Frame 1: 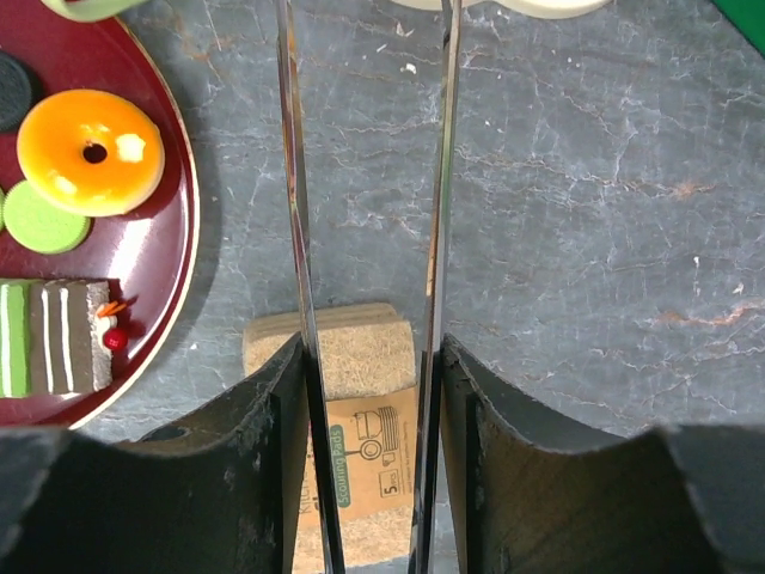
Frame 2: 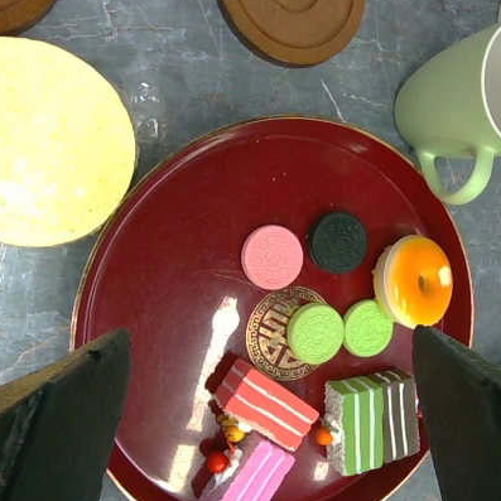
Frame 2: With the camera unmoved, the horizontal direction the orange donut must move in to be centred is left.
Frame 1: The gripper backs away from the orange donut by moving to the right.
